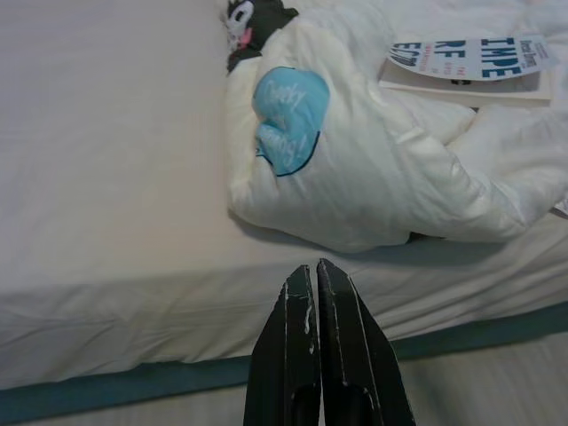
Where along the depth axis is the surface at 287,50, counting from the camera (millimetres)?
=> Roughly 296 millimetres.
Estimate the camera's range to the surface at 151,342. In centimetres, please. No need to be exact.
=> Around 37 centimetres.
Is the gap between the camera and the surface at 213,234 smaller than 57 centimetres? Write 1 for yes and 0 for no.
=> 1
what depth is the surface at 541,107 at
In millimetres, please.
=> 406 millimetres or so.
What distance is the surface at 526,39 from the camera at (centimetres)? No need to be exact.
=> 48 centimetres.
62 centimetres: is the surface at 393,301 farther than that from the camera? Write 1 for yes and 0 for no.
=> 0
